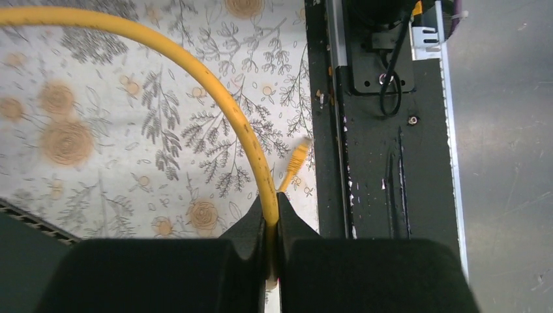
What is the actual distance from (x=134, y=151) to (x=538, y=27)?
18.82 inches

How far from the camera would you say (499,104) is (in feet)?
1.053

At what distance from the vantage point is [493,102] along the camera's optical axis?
32.0 centimetres

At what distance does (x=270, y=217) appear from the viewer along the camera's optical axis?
0.103 m

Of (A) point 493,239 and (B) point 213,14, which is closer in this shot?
(B) point 213,14

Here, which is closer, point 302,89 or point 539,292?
point 302,89

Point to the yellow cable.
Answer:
(216, 98)

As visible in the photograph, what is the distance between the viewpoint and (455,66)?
31.5cm

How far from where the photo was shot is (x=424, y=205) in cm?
30.0

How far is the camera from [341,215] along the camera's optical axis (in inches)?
11.51

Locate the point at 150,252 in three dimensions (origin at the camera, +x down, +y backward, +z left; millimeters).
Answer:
(11, -33, 15)

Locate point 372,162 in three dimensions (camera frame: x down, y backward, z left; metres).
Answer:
(0.003, -0.296, -0.099)

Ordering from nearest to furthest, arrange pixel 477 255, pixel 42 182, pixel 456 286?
pixel 456 286 < pixel 42 182 < pixel 477 255

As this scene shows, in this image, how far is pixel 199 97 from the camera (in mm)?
276

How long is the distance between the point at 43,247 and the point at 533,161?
506 millimetres

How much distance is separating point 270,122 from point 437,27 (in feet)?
0.729

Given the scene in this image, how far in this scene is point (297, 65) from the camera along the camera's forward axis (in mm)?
291

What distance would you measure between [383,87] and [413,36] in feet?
0.251
